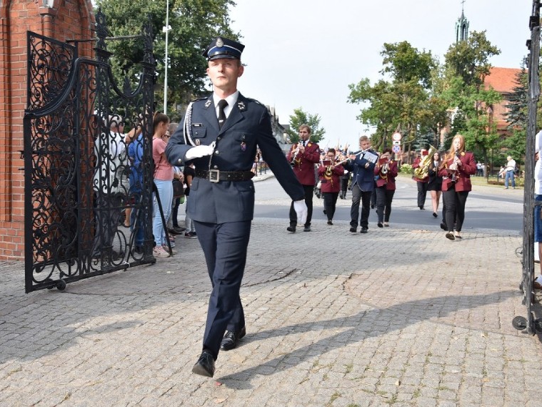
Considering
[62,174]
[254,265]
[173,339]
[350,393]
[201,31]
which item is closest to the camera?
[350,393]

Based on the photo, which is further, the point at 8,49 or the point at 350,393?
the point at 8,49

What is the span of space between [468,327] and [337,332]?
1164 mm

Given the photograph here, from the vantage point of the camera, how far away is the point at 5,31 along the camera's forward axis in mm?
7998

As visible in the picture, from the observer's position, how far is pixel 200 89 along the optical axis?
154 ft

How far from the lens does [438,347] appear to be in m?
4.79

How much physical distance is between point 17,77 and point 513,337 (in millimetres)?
6612

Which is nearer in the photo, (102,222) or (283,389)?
(283,389)

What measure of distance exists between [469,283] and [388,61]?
6134 cm

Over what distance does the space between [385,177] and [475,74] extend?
66968mm

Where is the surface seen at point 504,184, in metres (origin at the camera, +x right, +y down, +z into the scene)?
(16.64, -1.32, 44.42)

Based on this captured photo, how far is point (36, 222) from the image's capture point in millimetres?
7383

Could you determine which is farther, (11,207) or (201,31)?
(201,31)

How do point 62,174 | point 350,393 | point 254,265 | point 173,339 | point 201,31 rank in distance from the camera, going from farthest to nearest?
point 201,31
point 254,265
point 62,174
point 173,339
point 350,393

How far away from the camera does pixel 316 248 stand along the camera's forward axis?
33.6 feet

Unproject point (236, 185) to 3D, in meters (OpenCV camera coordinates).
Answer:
(-0.24, -0.12, 4.35)

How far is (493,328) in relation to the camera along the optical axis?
534 cm

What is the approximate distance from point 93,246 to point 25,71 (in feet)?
8.36

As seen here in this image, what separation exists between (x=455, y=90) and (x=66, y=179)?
62215mm

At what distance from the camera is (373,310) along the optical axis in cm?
591

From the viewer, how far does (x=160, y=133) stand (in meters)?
9.25

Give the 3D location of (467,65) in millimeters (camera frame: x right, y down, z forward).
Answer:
(23744, -16665, 75381)

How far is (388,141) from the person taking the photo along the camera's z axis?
74.9 m
